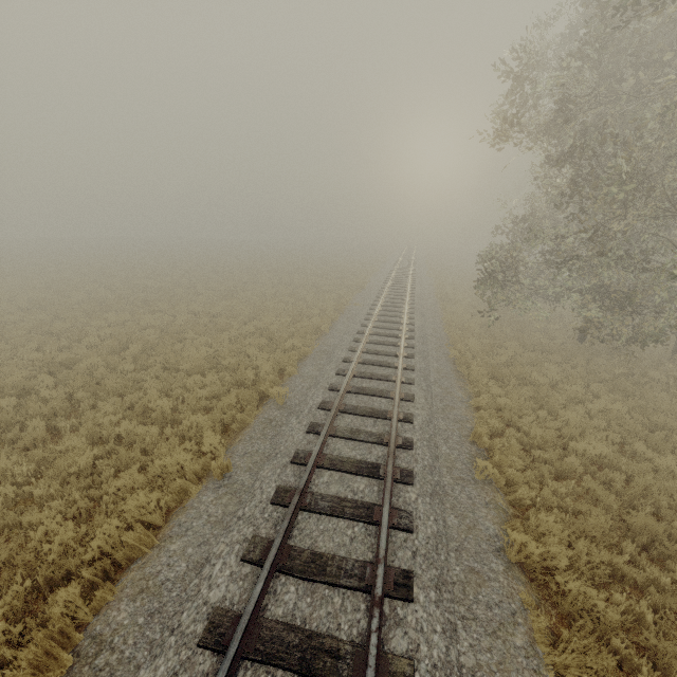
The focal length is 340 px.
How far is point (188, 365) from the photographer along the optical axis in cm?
1170

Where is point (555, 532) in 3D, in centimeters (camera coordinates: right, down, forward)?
(371, 332, 578)

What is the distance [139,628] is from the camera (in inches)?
167

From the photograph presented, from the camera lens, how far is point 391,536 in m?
5.46

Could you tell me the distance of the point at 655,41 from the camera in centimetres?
1062

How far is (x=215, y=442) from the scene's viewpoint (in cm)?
754

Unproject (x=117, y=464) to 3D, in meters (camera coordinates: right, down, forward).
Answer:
(-4.82, 2.76, 7.40)

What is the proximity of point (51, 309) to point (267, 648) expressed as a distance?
19.5 m

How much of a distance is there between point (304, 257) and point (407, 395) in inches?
1357

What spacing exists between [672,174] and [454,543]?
11126mm

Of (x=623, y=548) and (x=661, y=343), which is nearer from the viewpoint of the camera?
(x=623, y=548)

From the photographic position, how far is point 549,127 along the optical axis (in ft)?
36.4

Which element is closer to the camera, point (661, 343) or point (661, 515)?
point (661, 515)

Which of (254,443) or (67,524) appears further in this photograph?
(254,443)

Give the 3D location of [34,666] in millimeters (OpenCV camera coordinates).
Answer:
(-3385, 3656, 3768)

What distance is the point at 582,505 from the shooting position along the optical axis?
6625 millimetres

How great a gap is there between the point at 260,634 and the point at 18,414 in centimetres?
883

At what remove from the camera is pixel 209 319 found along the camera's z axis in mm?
17281

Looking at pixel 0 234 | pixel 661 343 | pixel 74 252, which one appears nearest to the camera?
pixel 661 343

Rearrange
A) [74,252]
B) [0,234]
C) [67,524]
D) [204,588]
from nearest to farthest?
[204,588] → [67,524] → [74,252] → [0,234]

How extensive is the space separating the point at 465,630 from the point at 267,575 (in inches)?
106

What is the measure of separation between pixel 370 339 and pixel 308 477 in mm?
8534
